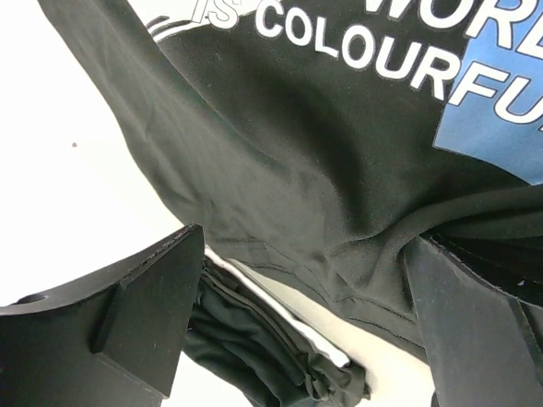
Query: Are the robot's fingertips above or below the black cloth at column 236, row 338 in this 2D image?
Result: Above
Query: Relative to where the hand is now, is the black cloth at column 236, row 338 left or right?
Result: left
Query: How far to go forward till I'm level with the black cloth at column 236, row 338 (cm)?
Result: 2.6
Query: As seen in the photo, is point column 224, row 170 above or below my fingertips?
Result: Above
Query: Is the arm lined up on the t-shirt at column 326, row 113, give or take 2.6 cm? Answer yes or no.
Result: No
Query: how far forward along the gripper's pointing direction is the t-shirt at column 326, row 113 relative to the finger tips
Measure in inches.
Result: 0.8
